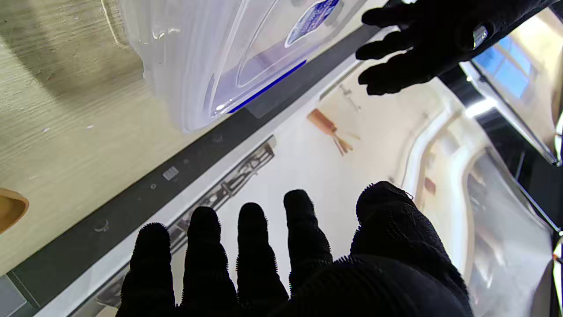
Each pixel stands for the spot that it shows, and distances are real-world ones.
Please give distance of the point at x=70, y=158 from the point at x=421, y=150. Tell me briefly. Roughly 92.2 cm in a straight line.
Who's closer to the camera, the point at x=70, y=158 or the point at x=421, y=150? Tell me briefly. That would be the point at x=70, y=158.
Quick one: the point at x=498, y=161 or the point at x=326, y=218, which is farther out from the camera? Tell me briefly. My answer is the point at x=498, y=161.
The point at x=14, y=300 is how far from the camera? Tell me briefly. Somewhere near 32.0 cm.
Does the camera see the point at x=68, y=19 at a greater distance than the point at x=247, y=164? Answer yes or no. No
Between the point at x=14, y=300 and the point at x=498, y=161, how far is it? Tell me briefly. Roughly 142.4 cm.
